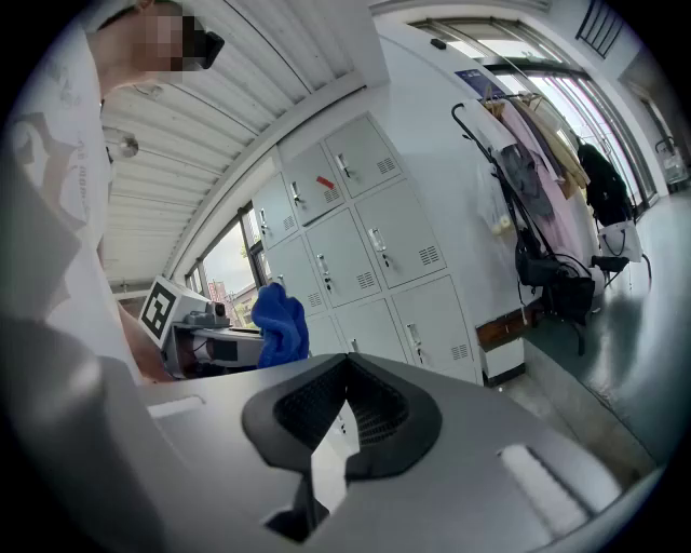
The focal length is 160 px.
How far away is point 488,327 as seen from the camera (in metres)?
0.88

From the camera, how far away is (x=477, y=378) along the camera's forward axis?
563mm

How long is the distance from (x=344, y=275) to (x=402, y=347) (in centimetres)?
42.3

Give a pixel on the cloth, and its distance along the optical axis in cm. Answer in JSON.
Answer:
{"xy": [282, 325], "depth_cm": 13.7}

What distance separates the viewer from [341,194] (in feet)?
2.41

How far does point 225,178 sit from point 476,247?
2618 millimetres

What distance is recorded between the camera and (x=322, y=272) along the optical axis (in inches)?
31.53

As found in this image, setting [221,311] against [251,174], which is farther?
[251,174]

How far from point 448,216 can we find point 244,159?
2.07 m

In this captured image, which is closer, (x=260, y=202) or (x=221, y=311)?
(x=221, y=311)

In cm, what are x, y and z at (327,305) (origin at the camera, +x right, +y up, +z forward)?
(-9.7, -15.2, 80.4)

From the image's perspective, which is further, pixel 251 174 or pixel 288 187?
pixel 251 174

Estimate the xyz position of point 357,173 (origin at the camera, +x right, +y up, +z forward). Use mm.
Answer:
(51, 480, 699)

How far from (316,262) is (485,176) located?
3.350 feet

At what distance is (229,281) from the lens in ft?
7.52

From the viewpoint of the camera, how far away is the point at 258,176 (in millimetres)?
1593

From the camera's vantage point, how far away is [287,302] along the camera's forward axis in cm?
17.3

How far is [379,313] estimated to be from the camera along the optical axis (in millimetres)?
715
